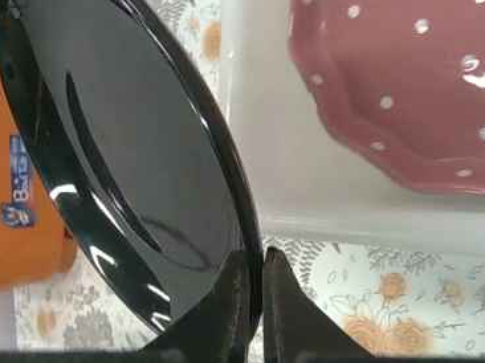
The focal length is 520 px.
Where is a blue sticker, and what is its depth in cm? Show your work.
Pixel: (17, 213)
Opposite edges: (17, 135), (17, 227)
Apparent span = 227 - 135 = 92 px
Actual span: about 11.7 cm
Distance from the camera = focal length * actual span / apparent span = 520 * 11.7 / 92 = 66.1 cm
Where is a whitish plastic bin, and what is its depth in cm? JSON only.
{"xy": [314, 188], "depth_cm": 30.3}
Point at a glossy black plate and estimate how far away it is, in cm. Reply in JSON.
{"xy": [123, 129], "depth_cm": 18.9}
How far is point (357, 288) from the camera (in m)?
0.399
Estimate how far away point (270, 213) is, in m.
0.288
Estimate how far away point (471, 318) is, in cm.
33.7
